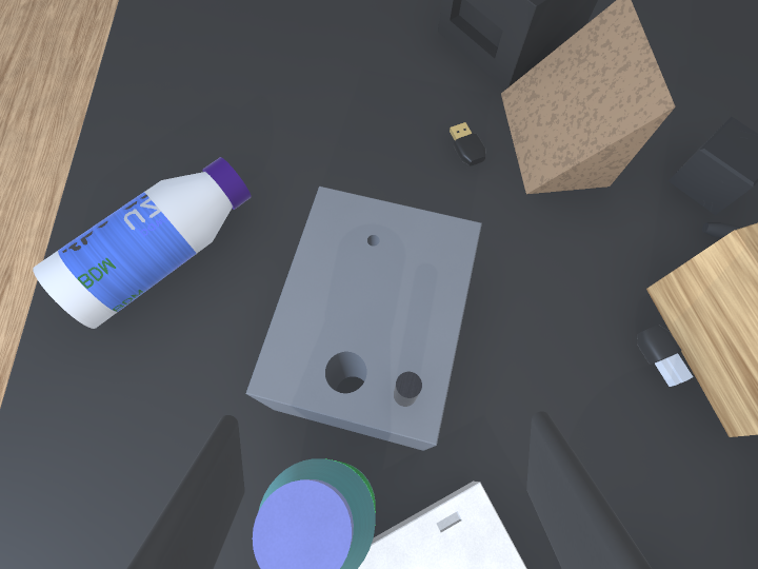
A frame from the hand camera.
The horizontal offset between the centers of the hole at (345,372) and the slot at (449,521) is 8cm.
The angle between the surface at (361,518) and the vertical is 21 deg.
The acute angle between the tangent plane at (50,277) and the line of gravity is 89 deg.
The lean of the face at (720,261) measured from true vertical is 0 deg.
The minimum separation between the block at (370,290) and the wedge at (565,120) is 7cm.
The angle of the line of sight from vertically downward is 21 deg.
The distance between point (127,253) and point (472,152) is 22cm.
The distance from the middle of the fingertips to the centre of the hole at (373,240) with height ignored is 10cm.
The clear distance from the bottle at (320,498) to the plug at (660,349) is 17cm.
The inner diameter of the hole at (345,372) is 2cm.
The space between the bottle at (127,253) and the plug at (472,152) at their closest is 14cm.
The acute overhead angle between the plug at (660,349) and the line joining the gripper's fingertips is 68 deg.
